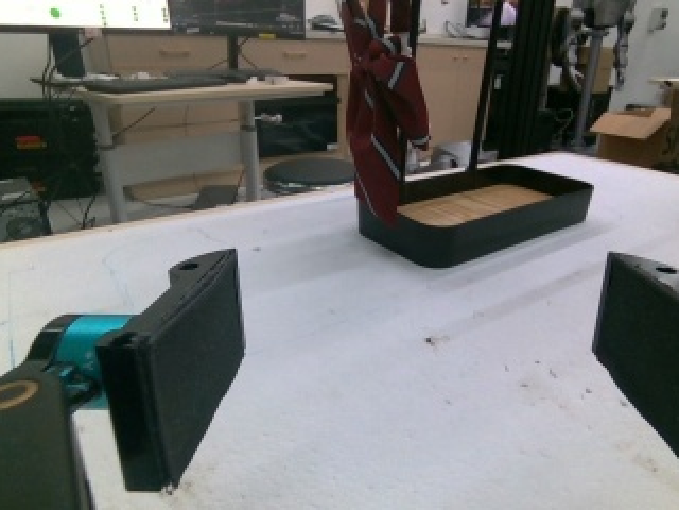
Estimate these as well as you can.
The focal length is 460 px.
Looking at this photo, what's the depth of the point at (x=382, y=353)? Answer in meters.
I'd say 0.221 m.

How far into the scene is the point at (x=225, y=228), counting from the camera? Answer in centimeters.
I'd say 37.2 cm.

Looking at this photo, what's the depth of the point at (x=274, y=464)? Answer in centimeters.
Roughly 16.4 cm.

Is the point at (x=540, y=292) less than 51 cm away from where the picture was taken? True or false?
true

